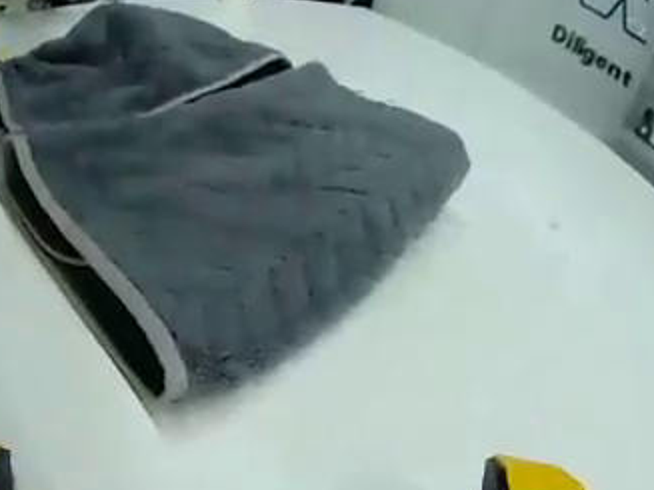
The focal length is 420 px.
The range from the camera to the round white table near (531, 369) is 19.9 cm.
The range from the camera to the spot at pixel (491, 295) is 23.4 cm.
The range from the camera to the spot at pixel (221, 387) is 14.4 cm.
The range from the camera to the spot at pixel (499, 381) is 18.7 cm.
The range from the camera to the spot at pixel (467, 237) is 27.0 cm.
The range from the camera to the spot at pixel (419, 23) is 239.0 cm.
